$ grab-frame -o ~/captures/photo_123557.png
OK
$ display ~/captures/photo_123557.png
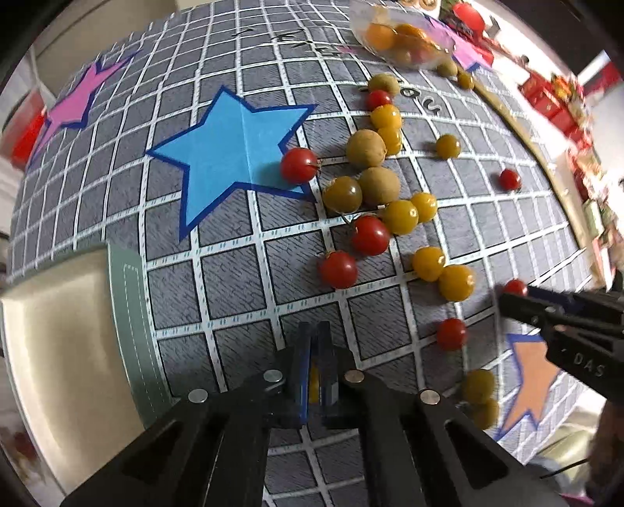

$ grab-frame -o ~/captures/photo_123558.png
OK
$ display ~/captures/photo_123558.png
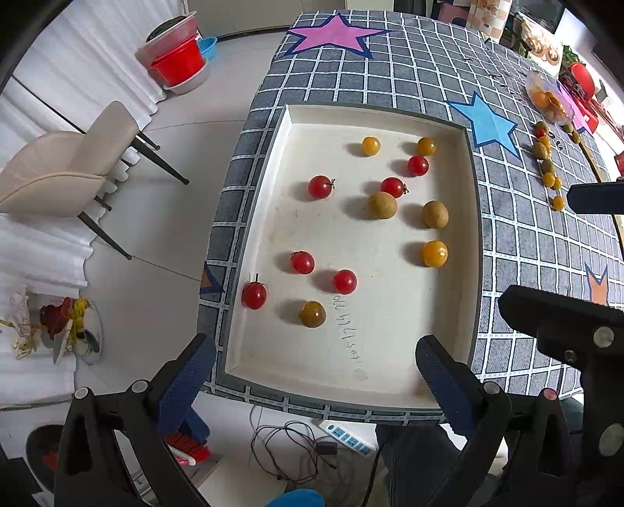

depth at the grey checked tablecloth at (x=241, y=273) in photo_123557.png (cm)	13
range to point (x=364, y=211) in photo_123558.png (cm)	22
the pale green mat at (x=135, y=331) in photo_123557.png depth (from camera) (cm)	10
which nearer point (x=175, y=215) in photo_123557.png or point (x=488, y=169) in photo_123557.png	point (x=175, y=215) in photo_123557.png
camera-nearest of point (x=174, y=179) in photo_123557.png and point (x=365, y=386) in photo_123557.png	point (x=365, y=386) in photo_123557.png
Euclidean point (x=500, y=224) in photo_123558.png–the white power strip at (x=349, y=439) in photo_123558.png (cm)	76
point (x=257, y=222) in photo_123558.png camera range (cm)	22
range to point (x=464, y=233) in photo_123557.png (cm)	15
